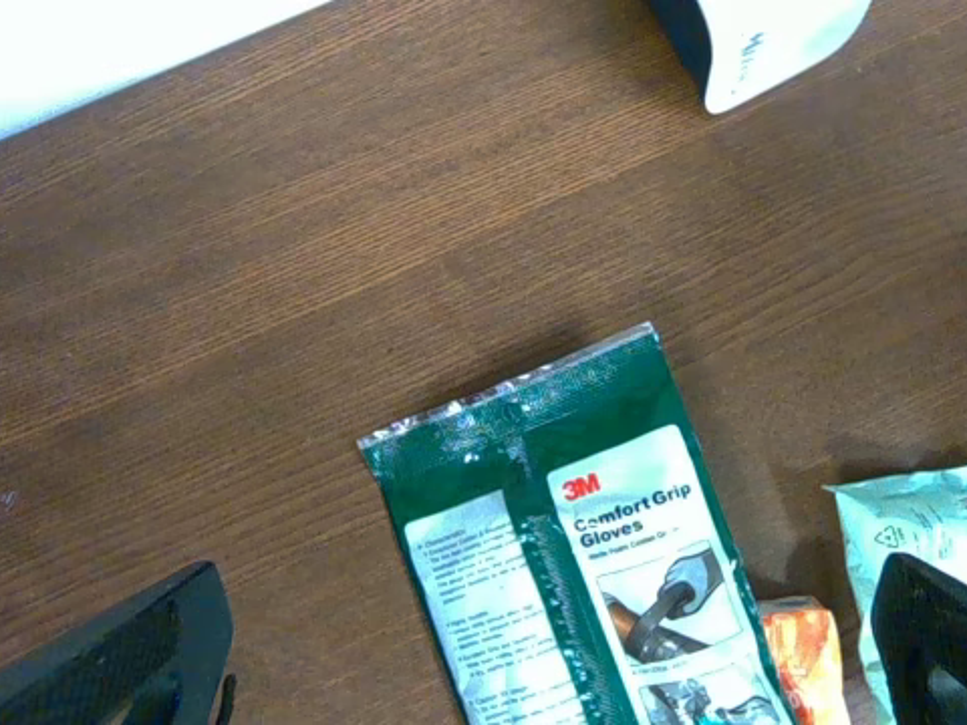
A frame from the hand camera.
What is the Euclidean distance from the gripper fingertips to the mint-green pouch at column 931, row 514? Distance is 24.2 centimeters.
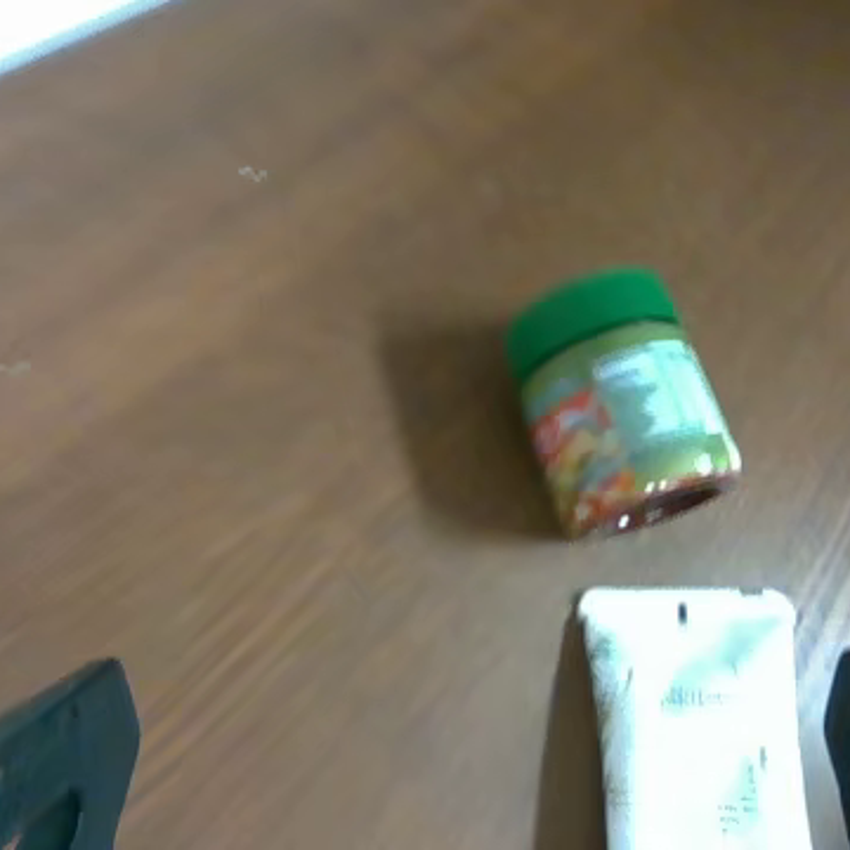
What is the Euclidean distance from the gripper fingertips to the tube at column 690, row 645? Distance is 19.4 centimeters.
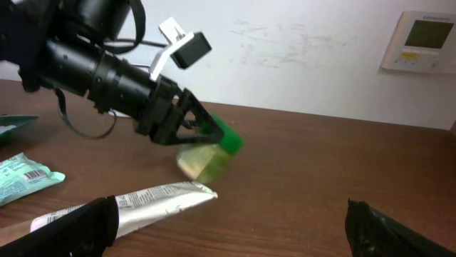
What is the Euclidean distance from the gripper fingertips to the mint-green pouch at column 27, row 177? Distance is 33.3 centimeters.
